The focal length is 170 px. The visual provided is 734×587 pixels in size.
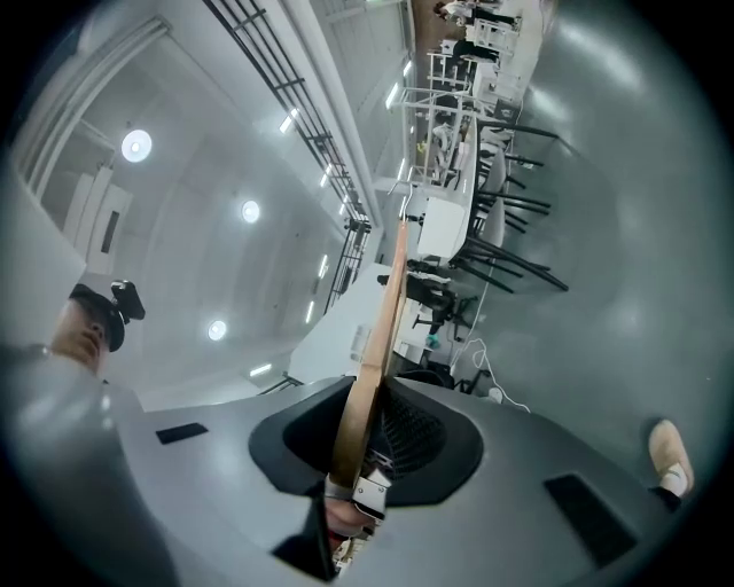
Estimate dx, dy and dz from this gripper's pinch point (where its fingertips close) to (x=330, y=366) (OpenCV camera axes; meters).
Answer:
(-0.981, 1.915, 4.295)

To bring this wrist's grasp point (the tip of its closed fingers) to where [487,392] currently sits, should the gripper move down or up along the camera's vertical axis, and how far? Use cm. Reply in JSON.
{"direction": "down", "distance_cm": 81.7}

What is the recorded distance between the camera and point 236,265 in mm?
4338

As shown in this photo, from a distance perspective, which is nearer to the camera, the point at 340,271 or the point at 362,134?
the point at 362,134

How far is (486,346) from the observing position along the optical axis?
4.941ft

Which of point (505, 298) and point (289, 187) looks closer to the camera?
point (505, 298)

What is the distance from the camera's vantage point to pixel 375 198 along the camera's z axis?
4448mm

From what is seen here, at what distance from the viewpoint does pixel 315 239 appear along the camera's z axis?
750.3cm

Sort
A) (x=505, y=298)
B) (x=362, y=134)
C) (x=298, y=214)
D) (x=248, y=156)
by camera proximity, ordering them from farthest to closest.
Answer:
(x=298, y=214)
(x=248, y=156)
(x=362, y=134)
(x=505, y=298)

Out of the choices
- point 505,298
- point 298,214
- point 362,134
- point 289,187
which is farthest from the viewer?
point 298,214

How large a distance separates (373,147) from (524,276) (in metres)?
4.614

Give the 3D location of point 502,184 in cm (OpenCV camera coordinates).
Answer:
(97.8, -79.1, 94.3)

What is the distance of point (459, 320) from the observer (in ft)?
7.147

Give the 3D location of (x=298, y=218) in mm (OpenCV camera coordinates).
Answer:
(-2665, -2892, 6151)

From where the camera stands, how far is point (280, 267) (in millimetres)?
6038

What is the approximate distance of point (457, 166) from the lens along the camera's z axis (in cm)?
129.4

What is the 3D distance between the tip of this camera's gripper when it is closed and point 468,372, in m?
2.123

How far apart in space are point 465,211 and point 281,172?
608.5cm

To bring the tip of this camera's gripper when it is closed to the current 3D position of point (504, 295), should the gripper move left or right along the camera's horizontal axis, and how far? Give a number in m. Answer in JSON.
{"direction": "right", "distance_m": 1.334}

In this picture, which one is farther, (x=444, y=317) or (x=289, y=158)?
(x=289, y=158)

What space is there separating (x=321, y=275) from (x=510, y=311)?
836.7 centimetres

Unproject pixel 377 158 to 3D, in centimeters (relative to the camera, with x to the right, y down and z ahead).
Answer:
(28.7, -379.5, 417.8)

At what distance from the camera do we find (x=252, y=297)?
5173mm

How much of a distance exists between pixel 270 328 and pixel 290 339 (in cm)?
152.6

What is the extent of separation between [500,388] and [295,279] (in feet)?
24.021

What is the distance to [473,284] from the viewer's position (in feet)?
7.744

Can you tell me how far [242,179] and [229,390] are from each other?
5.846 meters
